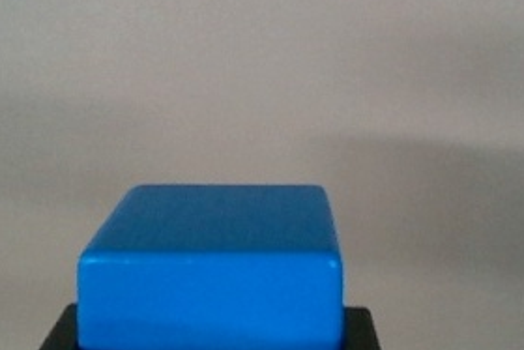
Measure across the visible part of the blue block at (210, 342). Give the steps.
Real span ≈ 4.8 cm
Edge pixels: (79, 342), (341, 342)
Span in pixels = 341 - 79 = 262 px
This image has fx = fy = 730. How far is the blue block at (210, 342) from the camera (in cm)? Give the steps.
Distance = focal length · real span / span in pixels = 730 · 4.8 / 262 = 13.4 cm
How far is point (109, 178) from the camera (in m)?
0.35
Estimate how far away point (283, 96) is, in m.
0.33
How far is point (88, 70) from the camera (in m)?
0.34
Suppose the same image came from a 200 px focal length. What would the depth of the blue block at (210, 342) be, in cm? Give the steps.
Distance = focal length · real span / span in pixels = 200 · 4.8 / 262 = 3.7 cm
